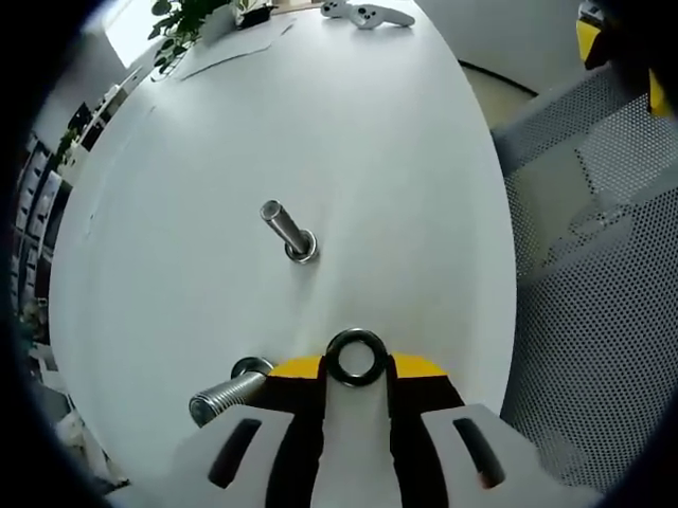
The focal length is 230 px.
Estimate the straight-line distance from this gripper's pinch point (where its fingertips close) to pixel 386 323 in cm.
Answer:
2.6

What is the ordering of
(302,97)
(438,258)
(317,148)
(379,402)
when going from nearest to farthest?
(379,402)
(438,258)
(317,148)
(302,97)

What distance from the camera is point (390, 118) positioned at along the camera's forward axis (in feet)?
0.570

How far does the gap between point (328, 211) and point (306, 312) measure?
6.9cm

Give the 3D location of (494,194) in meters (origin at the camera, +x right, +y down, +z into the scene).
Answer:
(0.115, -0.051, 0.151)

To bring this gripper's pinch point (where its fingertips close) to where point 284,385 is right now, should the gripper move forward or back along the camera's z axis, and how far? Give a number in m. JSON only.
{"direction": "back", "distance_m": 0.050}

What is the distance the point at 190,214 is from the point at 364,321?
17.1cm

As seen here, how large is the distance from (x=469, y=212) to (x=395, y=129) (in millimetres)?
94

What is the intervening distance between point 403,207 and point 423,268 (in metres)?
0.044

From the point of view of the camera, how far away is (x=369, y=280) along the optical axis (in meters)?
0.138

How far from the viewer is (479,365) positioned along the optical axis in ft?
0.394

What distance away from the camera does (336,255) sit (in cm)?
14.3

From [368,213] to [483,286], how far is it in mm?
94

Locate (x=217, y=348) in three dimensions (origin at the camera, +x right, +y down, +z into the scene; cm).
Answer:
(-9.6, 6.5, 12.9)

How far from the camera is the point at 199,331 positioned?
13.2 cm

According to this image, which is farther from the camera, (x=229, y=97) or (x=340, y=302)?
(x=229, y=97)

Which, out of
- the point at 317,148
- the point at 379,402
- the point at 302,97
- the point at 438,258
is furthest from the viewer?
the point at 302,97

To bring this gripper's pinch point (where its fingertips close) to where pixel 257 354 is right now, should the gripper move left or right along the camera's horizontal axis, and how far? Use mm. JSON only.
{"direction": "left", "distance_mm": 60}

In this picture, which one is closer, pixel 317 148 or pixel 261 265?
pixel 261 265

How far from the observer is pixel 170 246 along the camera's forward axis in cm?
15.1

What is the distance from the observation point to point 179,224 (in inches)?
6.11

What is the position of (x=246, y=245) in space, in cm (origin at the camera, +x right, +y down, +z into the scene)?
(-7.6, -0.9, 14.7)

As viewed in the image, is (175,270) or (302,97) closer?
(175,270)

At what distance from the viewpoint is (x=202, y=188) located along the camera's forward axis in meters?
0.163

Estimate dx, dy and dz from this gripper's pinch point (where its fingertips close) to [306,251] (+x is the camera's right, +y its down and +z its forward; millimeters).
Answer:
(-25, -54, 7)

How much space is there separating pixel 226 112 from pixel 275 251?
199 mm

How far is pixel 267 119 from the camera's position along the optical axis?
181 mm
